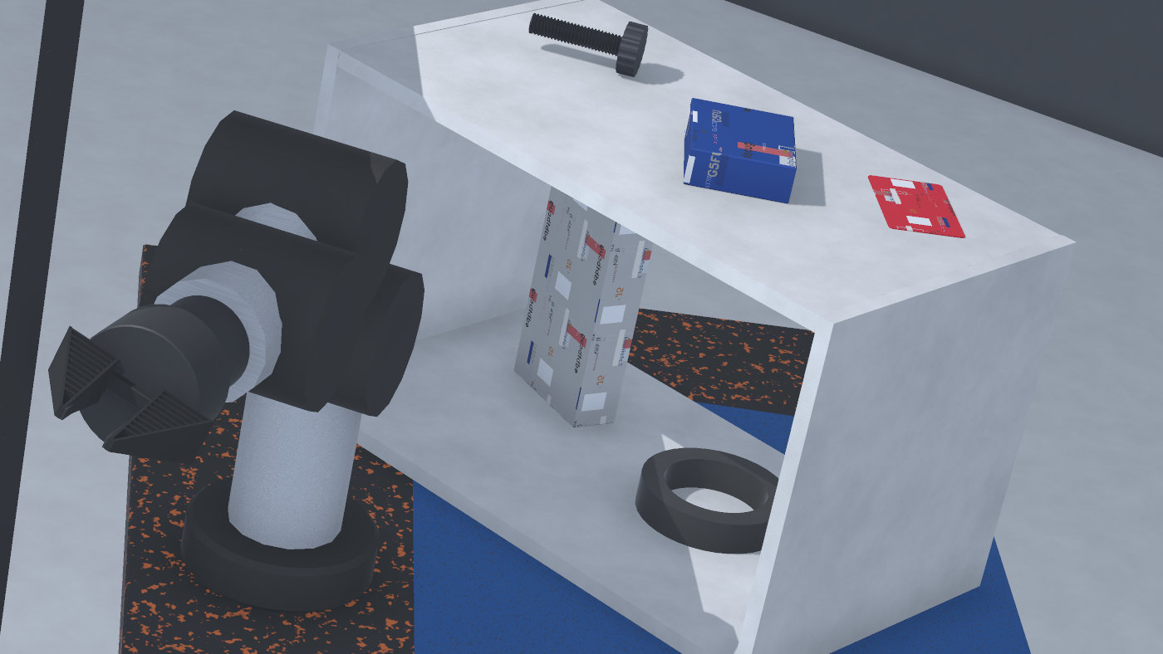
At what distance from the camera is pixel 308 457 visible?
218.0cm

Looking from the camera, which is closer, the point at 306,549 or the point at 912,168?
the point at 306,549

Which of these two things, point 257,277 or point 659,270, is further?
point 659,270

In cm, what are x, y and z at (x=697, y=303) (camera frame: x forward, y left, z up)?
(482.0, -16.7, 3.4)

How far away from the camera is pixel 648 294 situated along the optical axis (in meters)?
4.816

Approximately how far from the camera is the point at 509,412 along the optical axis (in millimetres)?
2493

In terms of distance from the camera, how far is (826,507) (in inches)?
86.53

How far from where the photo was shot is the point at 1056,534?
439.2 centimetres

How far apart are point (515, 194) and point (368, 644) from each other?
0.507 metres

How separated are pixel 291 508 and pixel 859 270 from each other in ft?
1.323

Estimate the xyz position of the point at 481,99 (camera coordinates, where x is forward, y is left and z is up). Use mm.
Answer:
(2324, 69, 158)

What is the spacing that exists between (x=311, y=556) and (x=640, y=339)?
0.537 metres

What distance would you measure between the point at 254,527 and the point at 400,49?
1.251ft

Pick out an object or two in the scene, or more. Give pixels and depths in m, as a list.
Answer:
- box (581, 310): 2.464 m
- card (915, 207): 2.297 m

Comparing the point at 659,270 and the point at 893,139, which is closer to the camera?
the point at 659,270

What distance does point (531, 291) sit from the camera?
2.523 m

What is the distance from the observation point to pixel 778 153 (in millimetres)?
2266

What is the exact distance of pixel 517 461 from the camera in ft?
7.958
